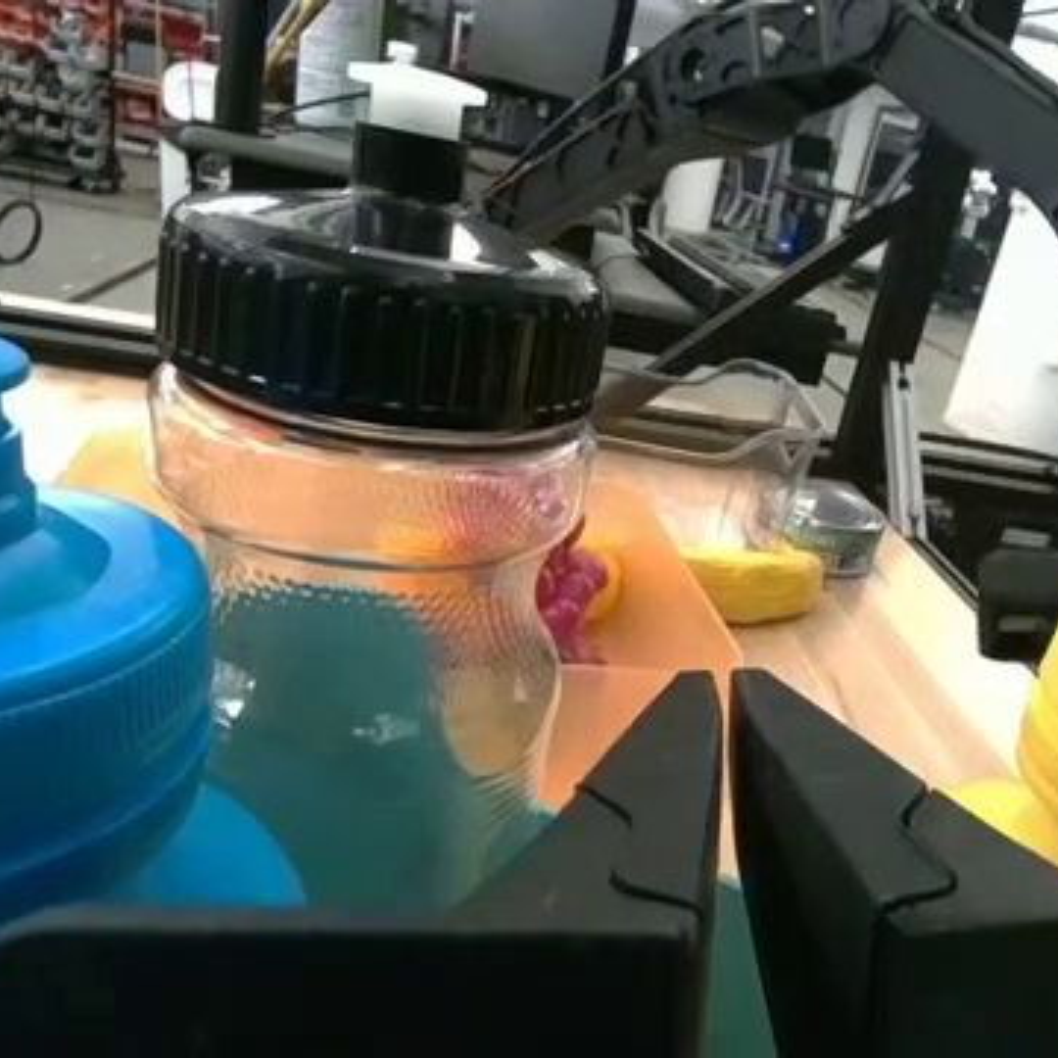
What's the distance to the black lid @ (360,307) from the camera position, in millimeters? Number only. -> 121
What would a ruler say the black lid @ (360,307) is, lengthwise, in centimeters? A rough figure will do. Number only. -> 6
